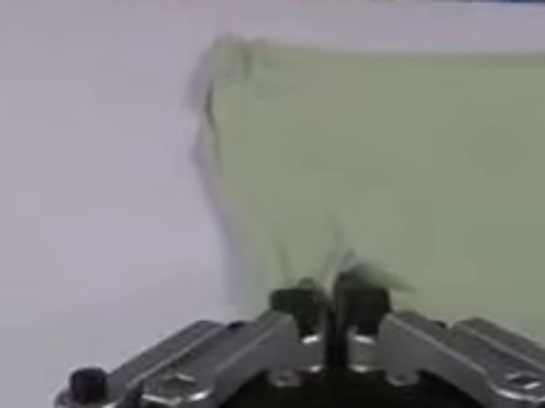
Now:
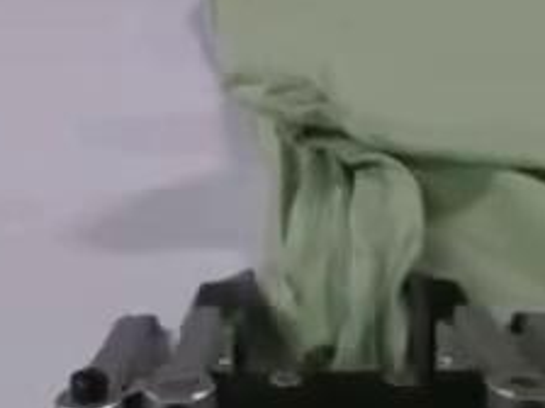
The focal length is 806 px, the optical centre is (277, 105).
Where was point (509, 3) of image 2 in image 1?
[519, 126]
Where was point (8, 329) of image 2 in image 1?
out of view
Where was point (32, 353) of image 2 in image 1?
out of view
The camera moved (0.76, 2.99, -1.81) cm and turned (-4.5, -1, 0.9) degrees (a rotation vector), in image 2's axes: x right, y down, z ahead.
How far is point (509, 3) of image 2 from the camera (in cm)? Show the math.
Match in image 1: (519, 126)
Lens distortion: small
With the camera's turn undone = (519, 126) rotated by (4.5, 1, -0.9) degrees = (535, 59)
Shift in y = 59 − 3 = 56 px
Pixels from centre = 59 − 105 = -46 px
Depth = (focal length × move down − pixels from centre × move ahead) ÷ shift = (806 × 2.99 − (-46) × (-1.81)) ÷ 56 = (2409.94 − 83.26) ÷ 56 = 2326.68 ÷ 56 = 41.5 cm
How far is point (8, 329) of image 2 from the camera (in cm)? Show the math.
Match in image 1: out of view, so can't triangulate
Estimated depth ≈ 22.9 cm
